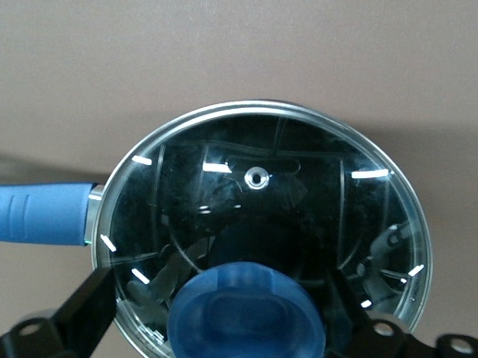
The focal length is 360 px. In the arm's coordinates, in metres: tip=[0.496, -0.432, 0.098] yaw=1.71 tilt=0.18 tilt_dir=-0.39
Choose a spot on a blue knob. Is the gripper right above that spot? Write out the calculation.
Blue knob: pixel (246, 316)
Going straight down, the gripper lands at: (221, 275)
Offset right in the picture ≈ 0.013 m
Offset up in the picture ≈ -0.001 m
Picture right, in the arm's axes = (cos(yaw), sin(yaw)) = (cos(1.71), sin(1.71)) = (-0.139, 0.990)
Picture up, in the arm's axes = (-sin(yaw), cos(yaw)) = (-0.990, -0.139)
Move = offset right × picture right + offset up × picture up = 0.013 × (-0.139, 0.990) + (-0.001) × (-0.990, -0.139) = (-0.001, 0.013) m
Goal = tip + move = (0.496, -0.432) + (-0.001, 0.013) = (0.495, -0.419) m
Length of the move = √((-0.001)² + 0.013²) = 0.013 m
Lined up (within 0.02 m)? 0.013 < 0.02, so yes
